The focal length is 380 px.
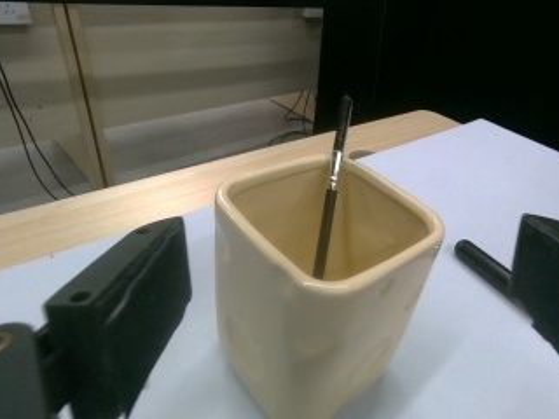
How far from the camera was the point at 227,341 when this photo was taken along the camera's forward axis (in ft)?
0.648

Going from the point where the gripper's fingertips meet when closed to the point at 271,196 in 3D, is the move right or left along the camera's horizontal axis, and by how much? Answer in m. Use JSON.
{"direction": "left", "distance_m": 0.023}

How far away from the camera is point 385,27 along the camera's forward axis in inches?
51.14

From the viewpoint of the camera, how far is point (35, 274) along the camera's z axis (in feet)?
0.861

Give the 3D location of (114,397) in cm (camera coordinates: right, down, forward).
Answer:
(-2.8, 3.3, 6.8)

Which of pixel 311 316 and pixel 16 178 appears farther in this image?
pixel 16 178

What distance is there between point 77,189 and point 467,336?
1488 millimetres

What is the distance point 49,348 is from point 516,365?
0.259 meters

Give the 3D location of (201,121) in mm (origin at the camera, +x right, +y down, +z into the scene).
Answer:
(-367, -422, 1854)

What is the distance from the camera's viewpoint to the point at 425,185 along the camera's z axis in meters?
0.397

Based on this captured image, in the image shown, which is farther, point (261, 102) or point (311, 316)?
point (261, 102)

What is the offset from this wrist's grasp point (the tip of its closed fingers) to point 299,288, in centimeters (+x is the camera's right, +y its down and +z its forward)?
(-1.3, 1.9, 1.4)

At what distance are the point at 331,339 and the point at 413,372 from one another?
0.371 ft

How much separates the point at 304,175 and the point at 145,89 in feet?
4.385

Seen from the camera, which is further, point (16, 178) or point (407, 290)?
point (16, 178)

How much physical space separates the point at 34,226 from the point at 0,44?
99.9cm

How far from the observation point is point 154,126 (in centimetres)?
170.6

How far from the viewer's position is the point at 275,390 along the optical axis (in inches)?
6.69

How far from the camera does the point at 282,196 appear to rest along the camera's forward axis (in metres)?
0.194

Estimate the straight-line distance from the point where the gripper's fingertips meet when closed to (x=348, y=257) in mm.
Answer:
112

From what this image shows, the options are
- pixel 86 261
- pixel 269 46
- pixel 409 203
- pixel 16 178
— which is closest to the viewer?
pixel 409 203

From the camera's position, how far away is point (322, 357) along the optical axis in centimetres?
14.4

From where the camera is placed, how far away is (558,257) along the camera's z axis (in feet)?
0.226

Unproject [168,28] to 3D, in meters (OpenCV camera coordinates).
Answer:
(-0.371, -0.611, 1.314)

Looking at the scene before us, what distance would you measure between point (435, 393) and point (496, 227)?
0.202m

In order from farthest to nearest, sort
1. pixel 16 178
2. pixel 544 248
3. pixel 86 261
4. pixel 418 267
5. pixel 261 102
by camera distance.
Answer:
1. pixel 261 102
2. pixel 16 178
3. pixel 86 261
4. pixel 418 267
5. pixel 544 248

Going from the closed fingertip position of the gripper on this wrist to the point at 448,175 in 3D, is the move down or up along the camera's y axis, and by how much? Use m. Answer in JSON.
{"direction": "up", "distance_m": 0.047}
